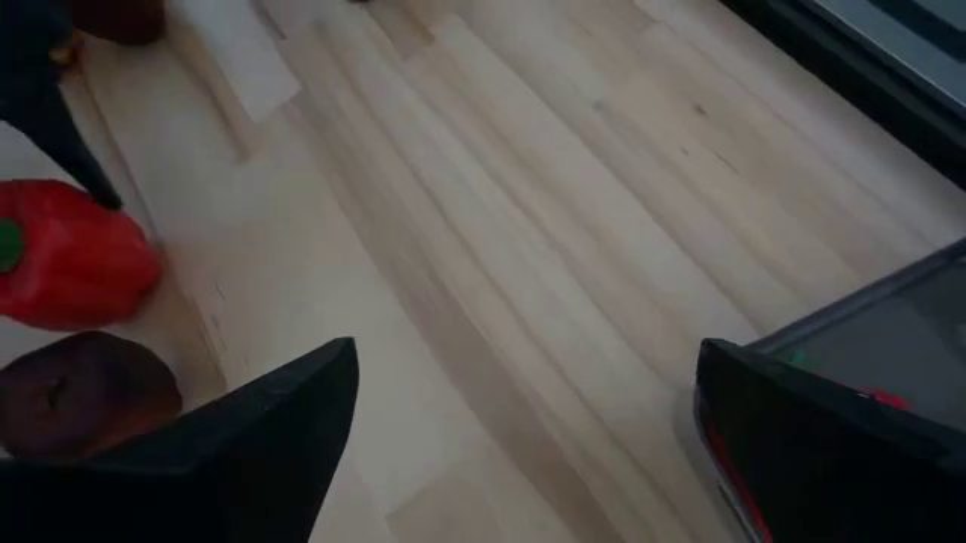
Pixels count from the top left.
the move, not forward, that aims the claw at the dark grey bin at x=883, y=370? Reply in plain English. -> To face the dark grey bin at x=883, y=370 head-on, the hand should translate 0.178 metres right and 0.068 metres down.
